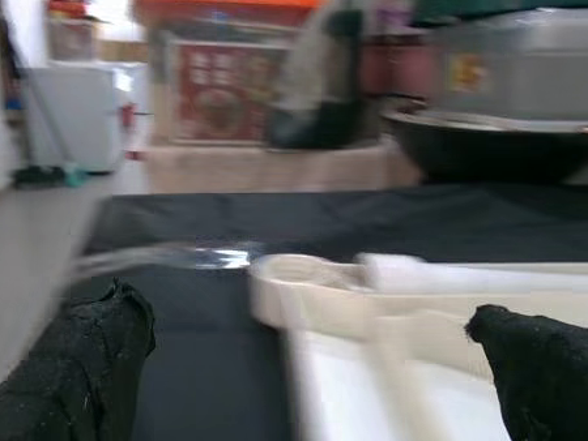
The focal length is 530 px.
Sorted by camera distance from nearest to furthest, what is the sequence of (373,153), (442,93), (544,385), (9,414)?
1. (9,414)
2. (544,385)
3. (442,93)
4. (373,153)

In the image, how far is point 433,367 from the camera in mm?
285

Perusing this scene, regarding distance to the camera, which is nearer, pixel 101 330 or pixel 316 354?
pixel 101 330

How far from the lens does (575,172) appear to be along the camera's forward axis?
72.7 cm

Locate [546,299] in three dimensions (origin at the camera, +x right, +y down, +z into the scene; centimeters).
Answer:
(14.7, 4.6, 30.9)

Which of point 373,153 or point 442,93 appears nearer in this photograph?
point 442,93

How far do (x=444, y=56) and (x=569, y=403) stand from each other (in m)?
0.806

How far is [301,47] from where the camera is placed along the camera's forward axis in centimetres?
93.0

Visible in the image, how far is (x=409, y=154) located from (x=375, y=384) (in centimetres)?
57.3

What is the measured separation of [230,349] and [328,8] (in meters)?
0.772

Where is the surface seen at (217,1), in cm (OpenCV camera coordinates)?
(-12.5, -35.8, 90.1)

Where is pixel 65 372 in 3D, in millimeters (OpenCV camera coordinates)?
(-30, 20, 68)

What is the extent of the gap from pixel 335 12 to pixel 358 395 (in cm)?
81.1

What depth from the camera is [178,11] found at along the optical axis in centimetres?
89.8

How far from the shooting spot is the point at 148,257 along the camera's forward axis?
419 mm

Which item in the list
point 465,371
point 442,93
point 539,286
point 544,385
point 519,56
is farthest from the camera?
point 442,93

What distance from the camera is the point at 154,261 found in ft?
1.355

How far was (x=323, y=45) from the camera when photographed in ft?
3.100

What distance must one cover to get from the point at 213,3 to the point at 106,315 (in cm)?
90.3

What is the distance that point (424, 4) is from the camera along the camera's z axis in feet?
2.532

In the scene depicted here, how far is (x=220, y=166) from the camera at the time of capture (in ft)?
3.088

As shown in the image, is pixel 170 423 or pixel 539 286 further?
pixel 539 286

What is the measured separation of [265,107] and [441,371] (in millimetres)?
728
